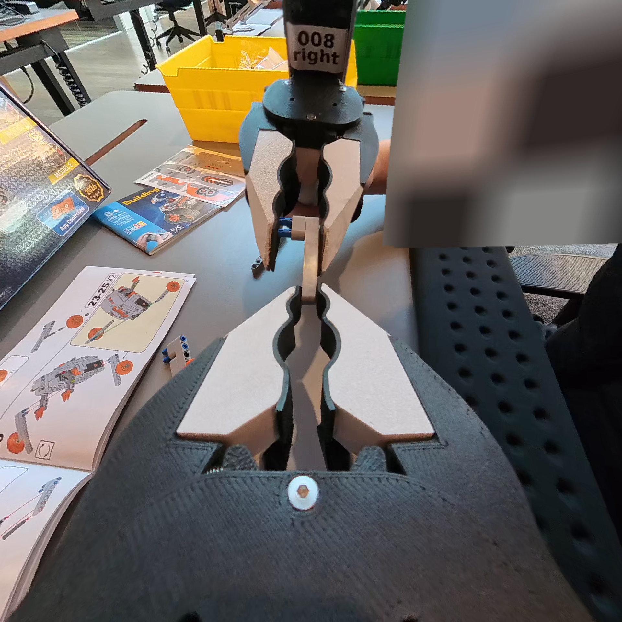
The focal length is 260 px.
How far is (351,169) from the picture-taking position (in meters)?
0.169

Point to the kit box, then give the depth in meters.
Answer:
[33,188], 0.264 meters

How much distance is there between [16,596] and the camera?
5.41 inches

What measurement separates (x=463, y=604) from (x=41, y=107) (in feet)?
13.524

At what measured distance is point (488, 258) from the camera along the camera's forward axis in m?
0.271

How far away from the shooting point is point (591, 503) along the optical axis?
15.4 cm

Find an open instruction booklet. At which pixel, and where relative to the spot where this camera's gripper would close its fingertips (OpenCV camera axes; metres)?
(84, 353), offset (-0.196, 0.051, 0.074)

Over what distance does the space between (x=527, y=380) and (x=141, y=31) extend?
362.3cm

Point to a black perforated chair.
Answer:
[488, 353]

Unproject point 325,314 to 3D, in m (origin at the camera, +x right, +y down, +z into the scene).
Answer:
(0.006, 0.001, 0.108)

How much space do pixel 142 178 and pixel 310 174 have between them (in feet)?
1.068

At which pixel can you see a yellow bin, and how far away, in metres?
(215, 87), 0.396 metres

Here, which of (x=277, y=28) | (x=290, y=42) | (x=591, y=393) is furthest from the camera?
(x=277, y=28)

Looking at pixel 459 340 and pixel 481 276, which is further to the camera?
pixel 481 276

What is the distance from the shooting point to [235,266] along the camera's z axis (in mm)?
295

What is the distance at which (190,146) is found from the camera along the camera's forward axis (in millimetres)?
461

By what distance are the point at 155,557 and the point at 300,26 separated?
252 mm

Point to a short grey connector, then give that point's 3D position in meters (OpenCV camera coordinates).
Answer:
(299, 228), at (-0.007, -0.048, 0.152)

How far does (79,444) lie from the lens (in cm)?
18.2

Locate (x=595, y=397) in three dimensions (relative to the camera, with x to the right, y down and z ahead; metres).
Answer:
(0.242, 0.073, 0.222)

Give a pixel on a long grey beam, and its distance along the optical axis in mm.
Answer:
[310, 266], 145 mm

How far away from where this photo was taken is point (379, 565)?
42 mm

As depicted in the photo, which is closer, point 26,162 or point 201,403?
point 201,403
